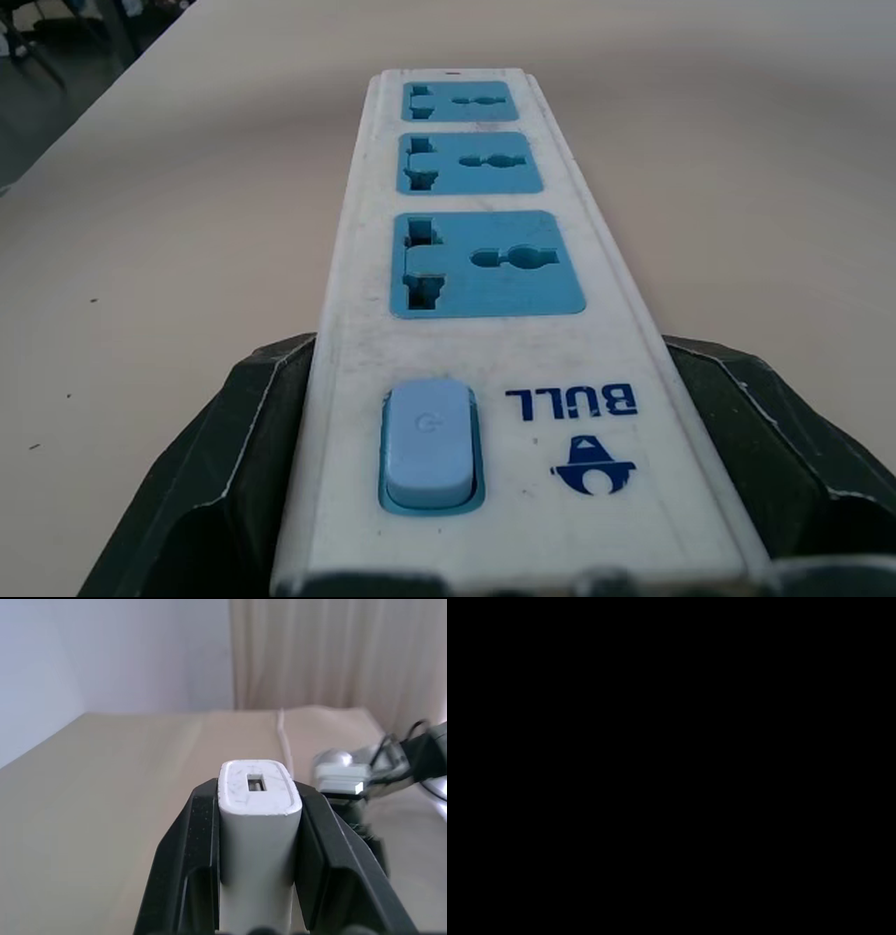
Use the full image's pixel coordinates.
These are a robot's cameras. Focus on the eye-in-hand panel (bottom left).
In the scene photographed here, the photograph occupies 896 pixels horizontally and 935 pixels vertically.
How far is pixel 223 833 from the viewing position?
7.1cm

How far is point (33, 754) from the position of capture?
2.071 feet

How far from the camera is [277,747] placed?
558 millimetres

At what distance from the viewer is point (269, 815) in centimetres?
6.6

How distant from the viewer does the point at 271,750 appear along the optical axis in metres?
0.549

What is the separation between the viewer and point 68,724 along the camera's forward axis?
767 mm

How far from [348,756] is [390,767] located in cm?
9.2

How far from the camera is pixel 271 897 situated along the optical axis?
0.076 meters

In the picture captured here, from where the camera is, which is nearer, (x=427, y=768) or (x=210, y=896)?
(x=210, y=896)

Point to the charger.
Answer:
(257, 830)

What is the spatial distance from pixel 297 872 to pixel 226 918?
0.027 m

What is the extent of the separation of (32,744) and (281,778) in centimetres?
72.4

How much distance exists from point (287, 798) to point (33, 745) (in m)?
0.735

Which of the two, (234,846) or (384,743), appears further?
(384,743)

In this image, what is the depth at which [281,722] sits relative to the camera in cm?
65.0

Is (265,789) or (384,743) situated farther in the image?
(384,743)

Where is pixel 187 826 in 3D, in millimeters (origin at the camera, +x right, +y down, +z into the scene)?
(-9, 14, 68)

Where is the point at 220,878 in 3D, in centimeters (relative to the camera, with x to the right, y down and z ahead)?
(-0.1, 3.1, 7.7)
